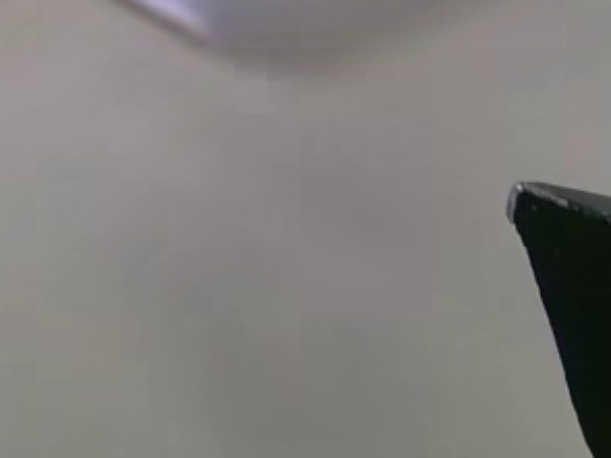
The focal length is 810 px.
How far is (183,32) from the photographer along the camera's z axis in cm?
31.8

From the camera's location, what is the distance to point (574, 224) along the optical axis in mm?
93

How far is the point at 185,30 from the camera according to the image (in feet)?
1.040

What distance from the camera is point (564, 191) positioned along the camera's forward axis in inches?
3.87

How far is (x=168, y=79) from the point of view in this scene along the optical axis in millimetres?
302

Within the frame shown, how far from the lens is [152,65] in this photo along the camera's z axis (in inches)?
12.11
